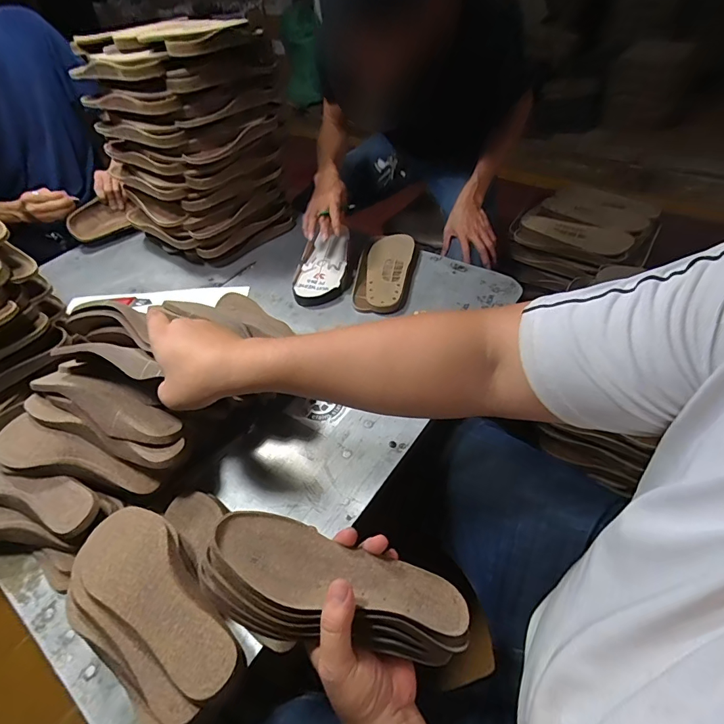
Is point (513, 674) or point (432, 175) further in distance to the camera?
point (432, 175)

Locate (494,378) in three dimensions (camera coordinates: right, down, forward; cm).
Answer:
(12.1, 1.5, 38.4)

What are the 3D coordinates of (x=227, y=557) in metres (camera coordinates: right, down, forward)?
(-0.110, 0.159, 0.343)

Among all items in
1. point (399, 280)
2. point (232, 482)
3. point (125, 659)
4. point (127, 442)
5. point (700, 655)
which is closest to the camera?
point (700, 655)

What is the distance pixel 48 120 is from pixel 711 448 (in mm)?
1511

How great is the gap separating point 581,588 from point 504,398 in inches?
6.46

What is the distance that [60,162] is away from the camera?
3.794 feet

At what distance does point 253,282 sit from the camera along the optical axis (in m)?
0.919

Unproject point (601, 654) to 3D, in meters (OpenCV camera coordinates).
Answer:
(0.153, 0.187, 0.268)

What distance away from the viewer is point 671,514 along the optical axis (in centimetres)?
25.0

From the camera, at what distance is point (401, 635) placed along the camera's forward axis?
364 millimetres

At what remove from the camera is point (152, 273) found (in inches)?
38.37

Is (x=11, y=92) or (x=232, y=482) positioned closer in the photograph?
(x=232, y=482)

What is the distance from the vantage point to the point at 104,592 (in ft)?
1.351

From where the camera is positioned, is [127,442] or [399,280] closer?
[127,442]

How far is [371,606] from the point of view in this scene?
357 millimetres

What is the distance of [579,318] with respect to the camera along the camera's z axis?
1.026 ft

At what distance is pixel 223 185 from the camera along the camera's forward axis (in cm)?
85.5

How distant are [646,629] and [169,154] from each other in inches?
36.12

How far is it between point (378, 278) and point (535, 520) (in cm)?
52.2

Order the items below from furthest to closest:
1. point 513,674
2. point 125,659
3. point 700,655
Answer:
1. point 513,674
2. point 125,659
3. point 700,655

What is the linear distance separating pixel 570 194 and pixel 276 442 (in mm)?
988

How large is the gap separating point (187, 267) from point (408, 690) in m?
0.901
